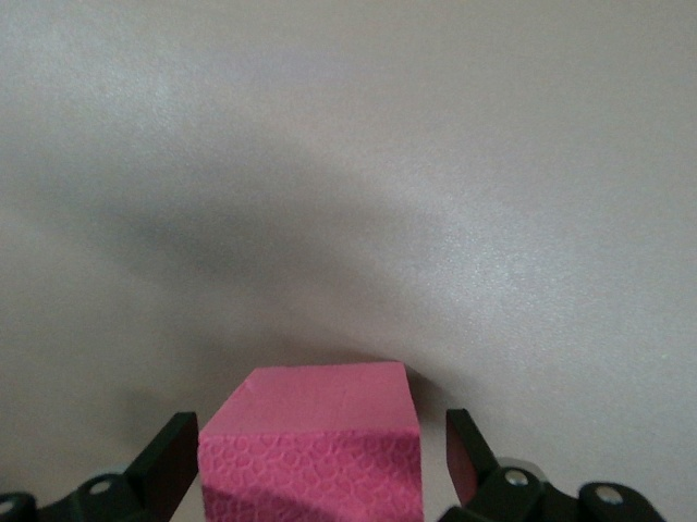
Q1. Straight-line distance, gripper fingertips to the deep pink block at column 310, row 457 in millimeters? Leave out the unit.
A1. 55

